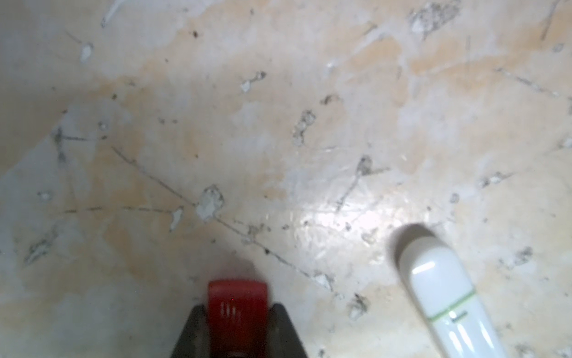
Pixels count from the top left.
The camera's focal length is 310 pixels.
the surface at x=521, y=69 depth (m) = 0.089
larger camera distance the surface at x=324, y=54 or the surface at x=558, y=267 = surface at x=558, y=267
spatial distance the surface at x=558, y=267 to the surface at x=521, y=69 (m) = 0.062
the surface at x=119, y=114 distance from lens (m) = 0.073
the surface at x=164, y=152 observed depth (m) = 0.078
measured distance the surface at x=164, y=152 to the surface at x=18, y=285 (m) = 0.056
